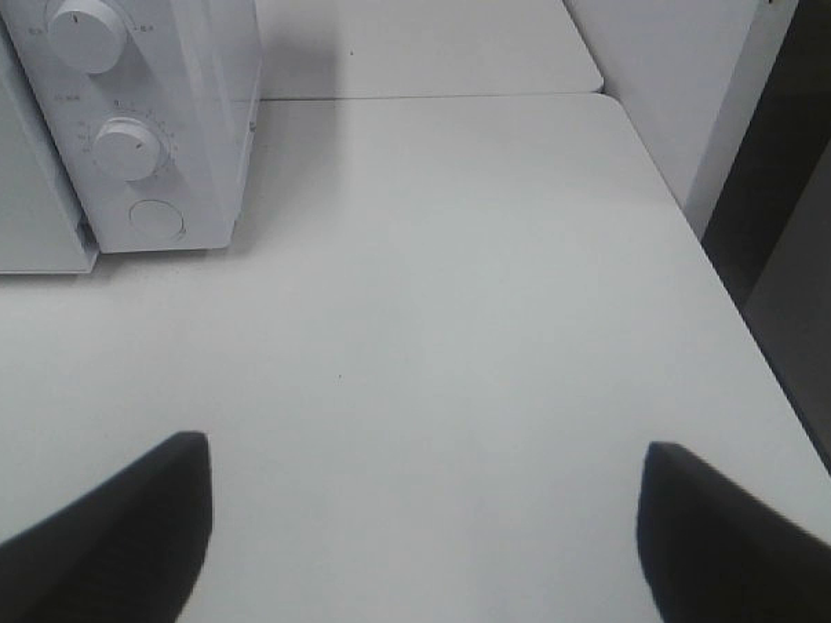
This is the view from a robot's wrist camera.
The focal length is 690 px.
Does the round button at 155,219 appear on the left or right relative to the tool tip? left
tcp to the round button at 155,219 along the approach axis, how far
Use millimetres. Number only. 377
